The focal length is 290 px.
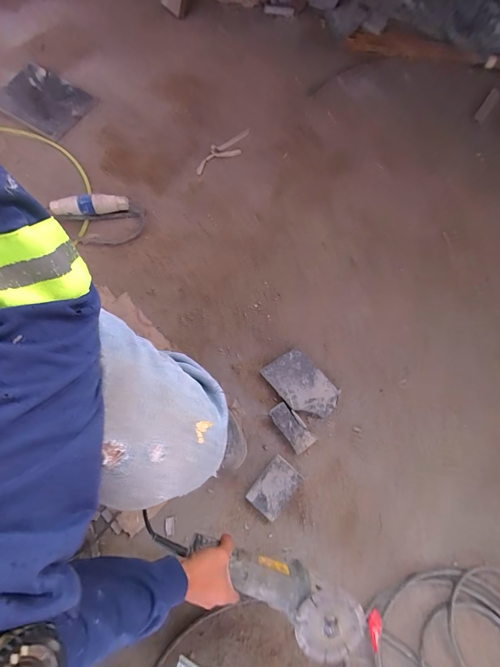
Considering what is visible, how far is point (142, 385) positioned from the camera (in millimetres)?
215

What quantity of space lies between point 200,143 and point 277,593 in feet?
3.568

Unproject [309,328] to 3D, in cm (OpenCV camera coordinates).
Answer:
(15.7, -1.3, 76.5)

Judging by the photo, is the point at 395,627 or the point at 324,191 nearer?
the point at 395,627

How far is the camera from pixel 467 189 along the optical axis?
0.871m

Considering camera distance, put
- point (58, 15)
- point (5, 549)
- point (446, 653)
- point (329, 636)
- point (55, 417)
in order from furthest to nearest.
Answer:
point (58, 15)
point (446, 653)
point (329, 636)
point (55, 417)
point (5, 549)

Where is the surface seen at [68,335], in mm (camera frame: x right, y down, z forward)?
(-113, 1, 181)

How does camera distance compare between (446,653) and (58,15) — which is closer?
(446,653)

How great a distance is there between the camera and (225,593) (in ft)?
1.444

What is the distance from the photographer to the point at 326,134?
39.65 inches

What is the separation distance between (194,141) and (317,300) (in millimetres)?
611

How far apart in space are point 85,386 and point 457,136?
1.218 metres

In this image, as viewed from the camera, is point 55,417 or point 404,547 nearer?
point 55,417

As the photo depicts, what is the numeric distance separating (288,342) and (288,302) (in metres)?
0.110

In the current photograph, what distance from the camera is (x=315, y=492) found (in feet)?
2.175

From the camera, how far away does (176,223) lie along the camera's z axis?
0.819 m

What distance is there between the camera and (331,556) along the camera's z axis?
0.622 m

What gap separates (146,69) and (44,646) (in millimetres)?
1341

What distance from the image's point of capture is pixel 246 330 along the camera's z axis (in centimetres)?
75.6

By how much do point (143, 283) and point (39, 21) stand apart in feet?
3.595

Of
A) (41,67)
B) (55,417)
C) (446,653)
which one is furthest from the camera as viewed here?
(41,67)

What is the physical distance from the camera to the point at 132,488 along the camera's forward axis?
194mm

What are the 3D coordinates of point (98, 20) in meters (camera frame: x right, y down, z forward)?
(-0.519, -1.071, 0.999)
